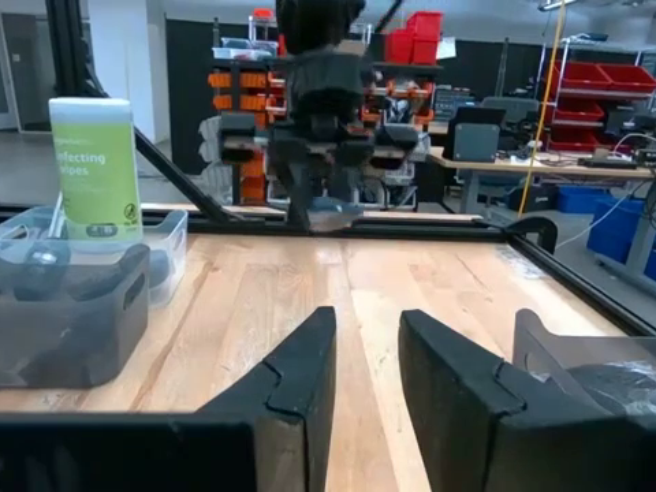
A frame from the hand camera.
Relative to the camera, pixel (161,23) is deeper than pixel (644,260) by 3.6 ft.
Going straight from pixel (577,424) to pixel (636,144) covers 11.1 ft.
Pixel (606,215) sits 9.9 ft from the camera.
